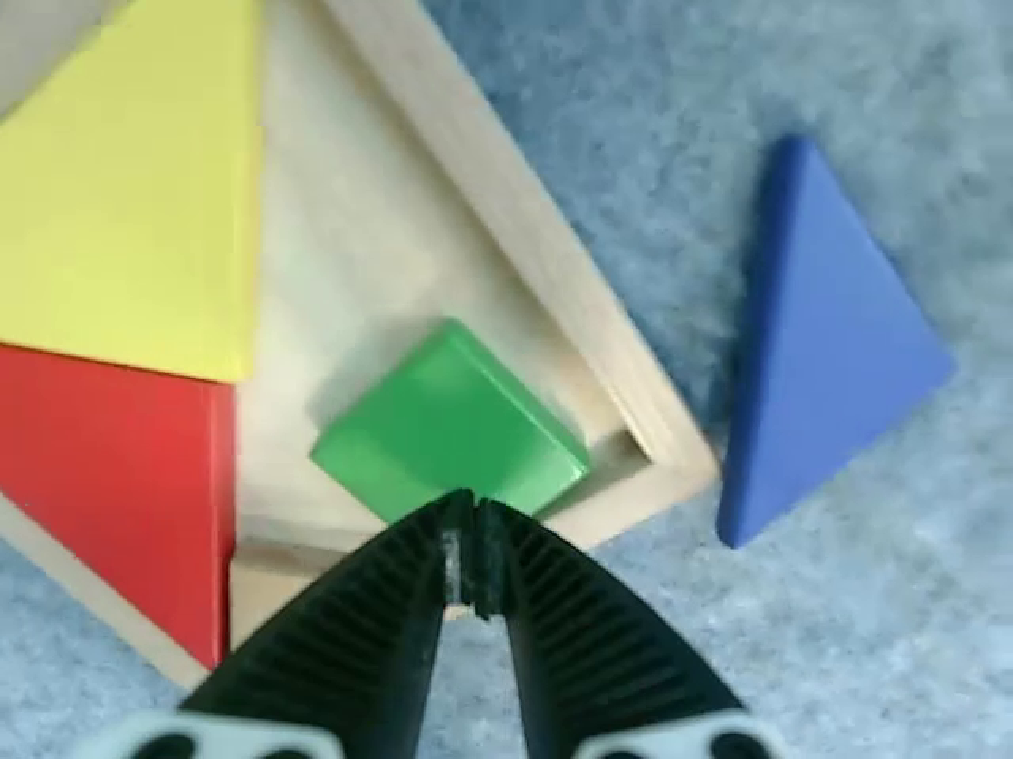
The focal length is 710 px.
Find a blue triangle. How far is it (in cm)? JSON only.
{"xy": [823, 347], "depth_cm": 11.4}
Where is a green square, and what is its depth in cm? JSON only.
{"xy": [451, 429], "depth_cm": 12.2}
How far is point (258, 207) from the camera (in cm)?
11.3
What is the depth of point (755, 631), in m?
0.150
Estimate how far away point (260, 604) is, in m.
0.139
